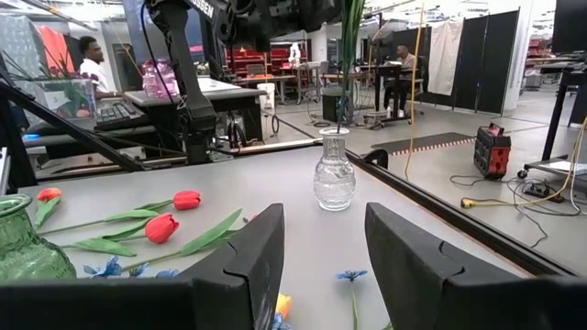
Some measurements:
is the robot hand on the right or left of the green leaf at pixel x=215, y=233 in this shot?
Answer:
right
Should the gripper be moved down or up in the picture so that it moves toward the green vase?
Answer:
down
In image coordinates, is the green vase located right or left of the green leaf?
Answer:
left
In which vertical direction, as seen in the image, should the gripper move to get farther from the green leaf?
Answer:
up
